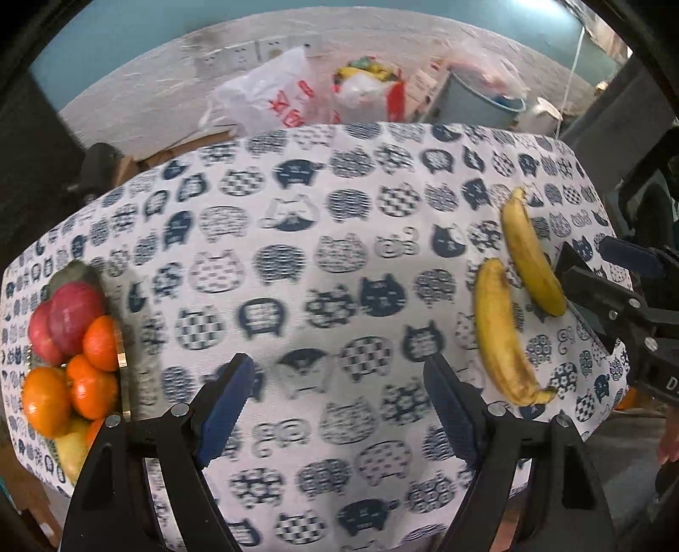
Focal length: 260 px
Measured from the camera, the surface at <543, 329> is 8.3 inches away.
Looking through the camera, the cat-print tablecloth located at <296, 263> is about 8.3 inches away.
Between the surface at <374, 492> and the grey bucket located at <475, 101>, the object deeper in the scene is the grey bucket located at <475, 101>.
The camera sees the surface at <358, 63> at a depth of 19.0 inches.
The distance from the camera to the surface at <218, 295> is 7.5 inches.
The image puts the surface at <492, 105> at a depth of 17.8 inches.
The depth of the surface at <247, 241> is 8.2 inches.
